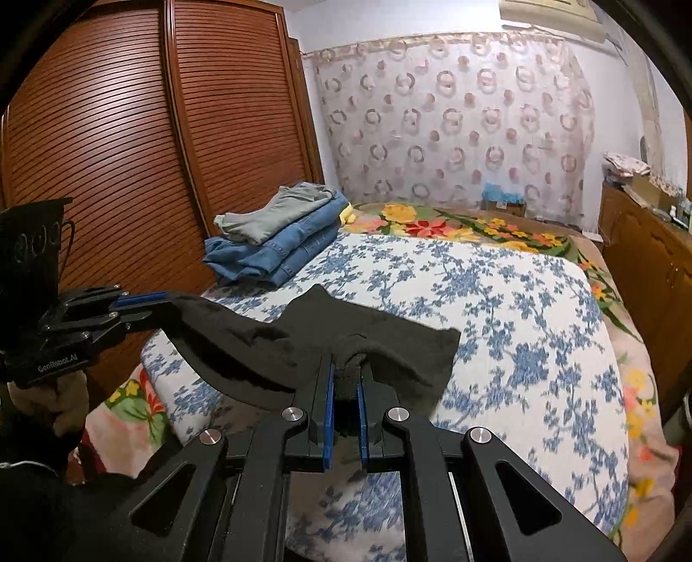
Is the point at (479, 96) less than 54 centimeters away from where the picture was taken?
no

What depth would a depth sensor at the camera report for the point at (566, 207)?
143.1 centimeters

From the camera, how far is the point at (530, 107)?
119.4 centimeters

Please give distance of the point at (496, 225) from the point at (530, 107).
110.3 centimeters

Calculate the distance from the point at (566, 207) to the point at (229, 123).
220.2 centimeters

Is it the point at (233, 156) or the point at (496, 225) that's closer to the camera?
the point at (233, 156)

What is the distance between the camera and the point at (549, 180)?
141.6 centimeters

i need the depth for the point at (229, 123)
81.3 centimeters

